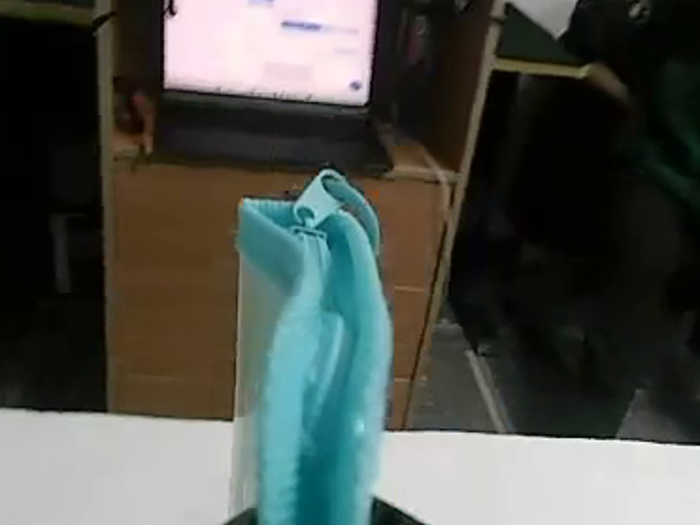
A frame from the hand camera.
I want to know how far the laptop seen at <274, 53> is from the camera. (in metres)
1.33m

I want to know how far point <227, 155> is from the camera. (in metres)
1.18m

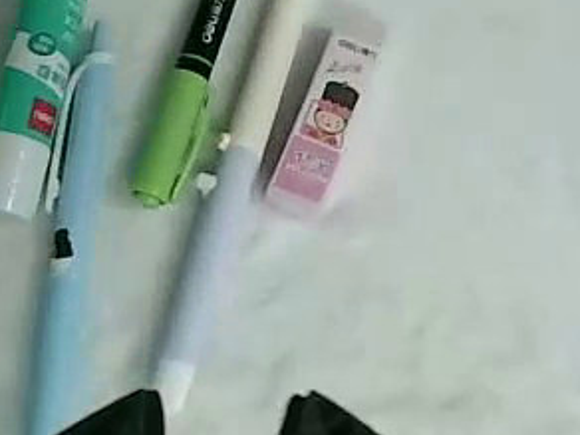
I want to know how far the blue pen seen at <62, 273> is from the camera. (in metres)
0.28m

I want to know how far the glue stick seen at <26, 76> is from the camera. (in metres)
0.28m

